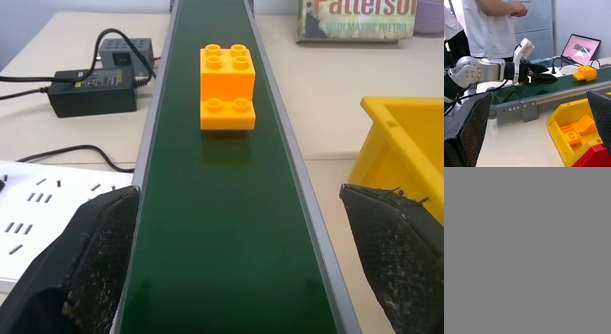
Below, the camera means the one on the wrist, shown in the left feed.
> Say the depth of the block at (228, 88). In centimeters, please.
about 17.7 centimeters
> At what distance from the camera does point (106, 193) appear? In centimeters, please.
about 8.6 centimeters
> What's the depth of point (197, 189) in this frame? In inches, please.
about 6.1 inches
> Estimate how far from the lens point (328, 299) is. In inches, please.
about 4.6 inches
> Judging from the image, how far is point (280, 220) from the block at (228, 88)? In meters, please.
about 0.084 meters
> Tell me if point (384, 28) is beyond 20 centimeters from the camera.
yep
